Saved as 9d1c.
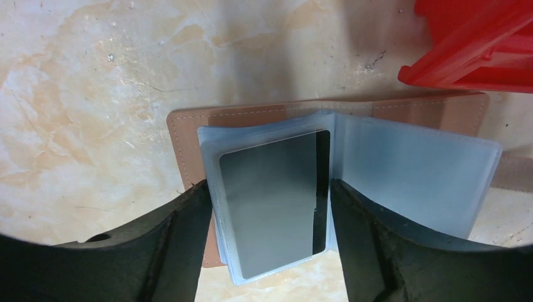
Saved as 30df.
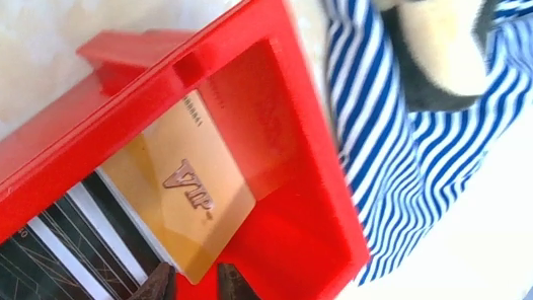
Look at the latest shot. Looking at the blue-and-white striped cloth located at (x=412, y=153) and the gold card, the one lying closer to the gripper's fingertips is the gold card.
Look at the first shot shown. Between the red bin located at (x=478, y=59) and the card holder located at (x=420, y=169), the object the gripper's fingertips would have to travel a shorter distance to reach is the card holder.
